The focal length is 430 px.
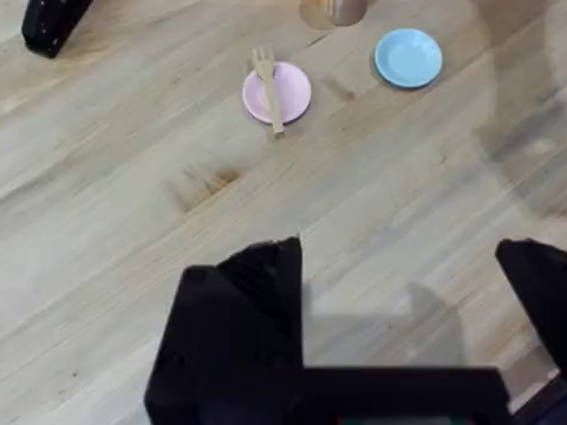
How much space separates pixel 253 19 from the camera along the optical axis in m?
0.539

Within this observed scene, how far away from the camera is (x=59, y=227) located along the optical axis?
475 mm

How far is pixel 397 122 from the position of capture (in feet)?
1.615

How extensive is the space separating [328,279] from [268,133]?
0.179 meters

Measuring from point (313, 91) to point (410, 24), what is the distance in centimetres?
15.3

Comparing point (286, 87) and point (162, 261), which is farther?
point (286, 87)

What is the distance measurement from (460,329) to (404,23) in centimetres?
36.9

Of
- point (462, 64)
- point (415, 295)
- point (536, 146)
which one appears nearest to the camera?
point (415, 295)

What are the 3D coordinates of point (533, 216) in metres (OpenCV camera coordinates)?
(0.271, 0.004, 0.455)

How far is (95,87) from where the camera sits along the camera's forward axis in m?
0.521

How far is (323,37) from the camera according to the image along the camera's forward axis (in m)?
0.528

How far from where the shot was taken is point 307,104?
49.1cm

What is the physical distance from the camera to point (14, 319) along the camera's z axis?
0.450 metres

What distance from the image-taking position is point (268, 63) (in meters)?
0.506

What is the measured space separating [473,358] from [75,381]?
39.4cm

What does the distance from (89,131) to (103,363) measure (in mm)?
256

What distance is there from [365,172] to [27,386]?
1.333 feet

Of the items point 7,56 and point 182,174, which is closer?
point 182,174

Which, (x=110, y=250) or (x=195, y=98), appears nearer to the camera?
(x=110, y=250)

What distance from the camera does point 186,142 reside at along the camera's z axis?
19.54 inches

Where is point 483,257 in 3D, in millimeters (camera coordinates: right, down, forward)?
(211, 48, 444)

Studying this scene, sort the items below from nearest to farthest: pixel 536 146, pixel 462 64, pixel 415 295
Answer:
pixel 415 295
pixel 536 146
pixel 462 64

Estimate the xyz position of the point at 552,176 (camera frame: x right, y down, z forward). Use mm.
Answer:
(299, -40, 466)
